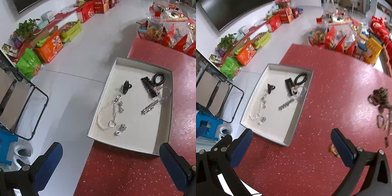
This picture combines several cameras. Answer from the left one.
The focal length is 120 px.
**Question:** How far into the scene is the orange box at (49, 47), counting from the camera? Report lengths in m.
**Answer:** about 1.22 meters

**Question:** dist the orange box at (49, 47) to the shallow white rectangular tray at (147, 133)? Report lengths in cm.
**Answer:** about 138 centimeters

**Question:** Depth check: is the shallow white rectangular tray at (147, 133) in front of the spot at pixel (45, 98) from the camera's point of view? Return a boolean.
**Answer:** true

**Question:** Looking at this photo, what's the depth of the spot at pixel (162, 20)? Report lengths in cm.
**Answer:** about 63 centimeters

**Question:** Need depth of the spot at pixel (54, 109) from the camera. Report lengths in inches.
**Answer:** about 40 inches

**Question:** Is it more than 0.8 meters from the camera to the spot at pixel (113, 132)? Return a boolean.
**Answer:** false

